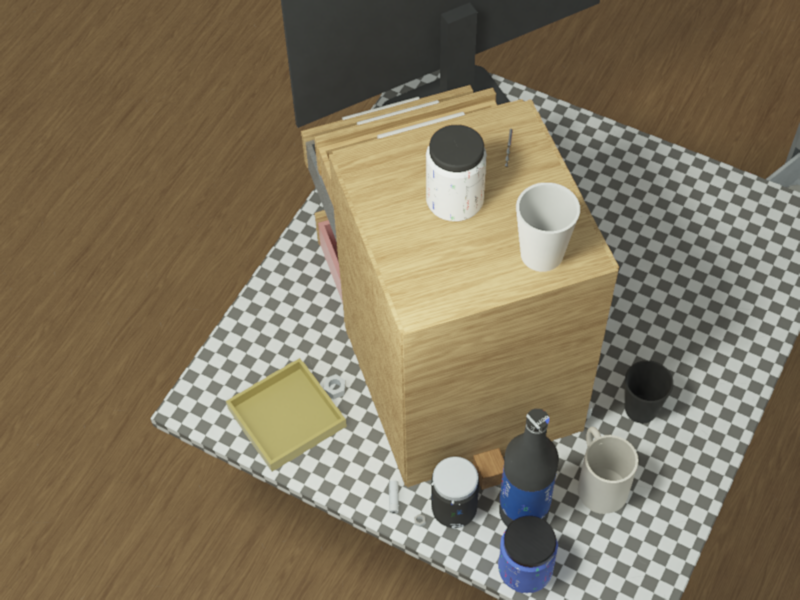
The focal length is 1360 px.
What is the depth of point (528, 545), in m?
1.921
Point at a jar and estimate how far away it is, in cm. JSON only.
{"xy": [455, 172], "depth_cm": 171.6}
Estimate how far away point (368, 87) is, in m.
2.305
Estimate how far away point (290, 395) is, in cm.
217.9
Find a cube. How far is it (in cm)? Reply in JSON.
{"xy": [489, 468], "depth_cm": 206.3}
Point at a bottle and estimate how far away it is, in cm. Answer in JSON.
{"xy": [529, 471], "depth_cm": 188.3}
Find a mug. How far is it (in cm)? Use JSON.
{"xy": [609, 466], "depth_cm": 209.2}
